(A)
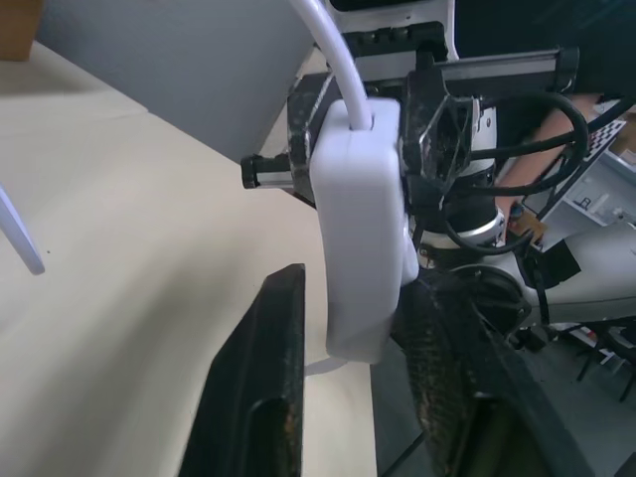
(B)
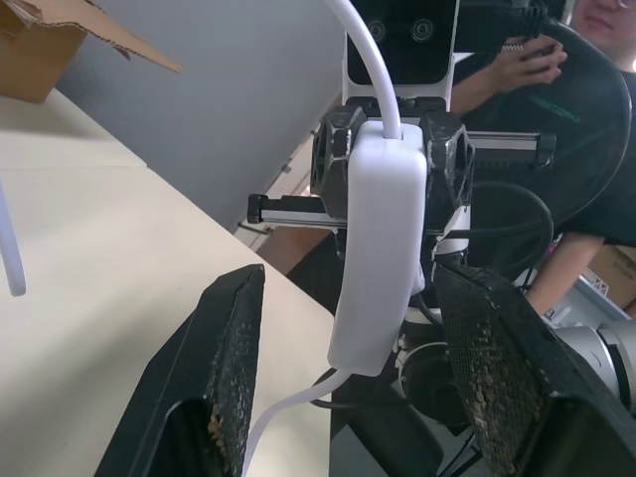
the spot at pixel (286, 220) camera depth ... 6 inches
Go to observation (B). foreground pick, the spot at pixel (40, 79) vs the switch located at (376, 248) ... the switch located at (376, 248)
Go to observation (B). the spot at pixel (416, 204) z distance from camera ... 3 inches
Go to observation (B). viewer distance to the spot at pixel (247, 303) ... 3 inches
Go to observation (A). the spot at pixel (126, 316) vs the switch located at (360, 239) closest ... the switch located at (360, 239)
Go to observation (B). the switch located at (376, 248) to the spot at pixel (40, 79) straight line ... 23 inches
